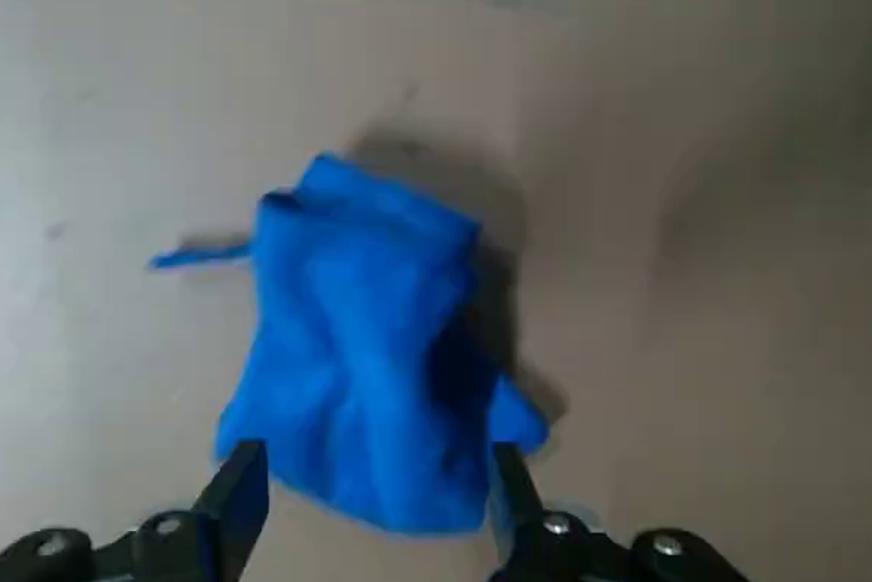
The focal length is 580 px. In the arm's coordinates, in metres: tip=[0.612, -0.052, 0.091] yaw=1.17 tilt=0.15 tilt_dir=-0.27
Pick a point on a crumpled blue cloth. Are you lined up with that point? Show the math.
Crumpled blue cloth: pixel (365, 361)
Where the gripper would land: (386, 380)
Offset right in the image ≈ -0.007 m
Offset up in the image ≈ 0.007 m
Image right, in the arm's axes = (cos(yaw), sin(yaw)) = (cos(1.17), sin(1.17)) = (0.390, 0.921)
Image up, in the arm's axes = (-sin(yaw), cos(yaw)) = (-0.921, 0.390)
Move = offset right * image right + offset up * image up = -0.007 * (0.390, 0.921) + 0.007 * (-0.921, 0.390) = (-0.009, -0.004) m
Target = tip + move = (0.612, -0.052) + (-0.009, -0.004) = (0.603, -0.056) m
Distance to move = sqrt((-0.009)^2 + (-0.004)^2) = 0.010 m
Lined up (within 0.02 m)? 0.010 < 0.02, so yes
